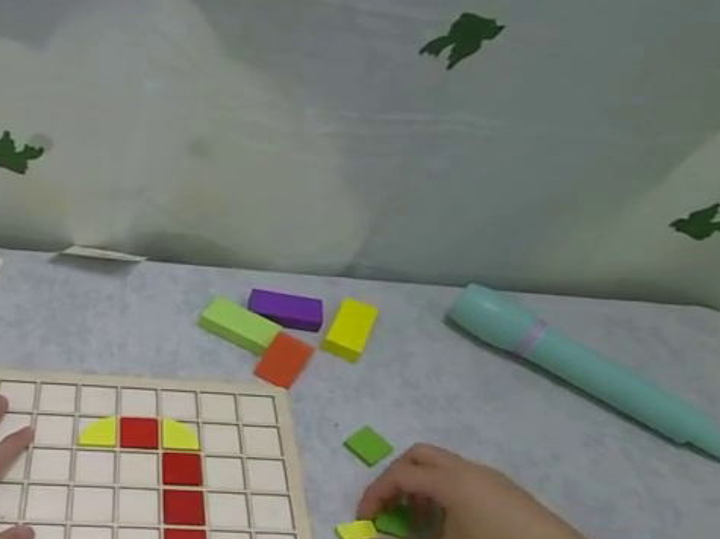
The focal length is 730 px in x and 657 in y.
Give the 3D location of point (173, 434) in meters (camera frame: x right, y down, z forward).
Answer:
(-0.125, 0.128, 0.486)

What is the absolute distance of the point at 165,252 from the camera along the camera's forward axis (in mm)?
662

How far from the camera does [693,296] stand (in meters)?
0.830

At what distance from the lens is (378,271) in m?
0.723

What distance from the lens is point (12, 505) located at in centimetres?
40.9

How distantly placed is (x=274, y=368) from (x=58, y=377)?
0.546ft

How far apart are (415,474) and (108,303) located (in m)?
0.273

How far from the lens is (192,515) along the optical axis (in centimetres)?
44.4

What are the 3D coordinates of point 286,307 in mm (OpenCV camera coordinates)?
(-59, 35, 610)

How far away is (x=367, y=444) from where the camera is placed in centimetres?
54.0

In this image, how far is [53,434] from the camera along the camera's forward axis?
1.487ft

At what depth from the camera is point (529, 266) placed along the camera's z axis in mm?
775

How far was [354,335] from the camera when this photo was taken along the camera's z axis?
0.614 m

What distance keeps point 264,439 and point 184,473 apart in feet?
0.224

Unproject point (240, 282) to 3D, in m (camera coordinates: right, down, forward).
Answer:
(-0.100, 0.012, 0.627)
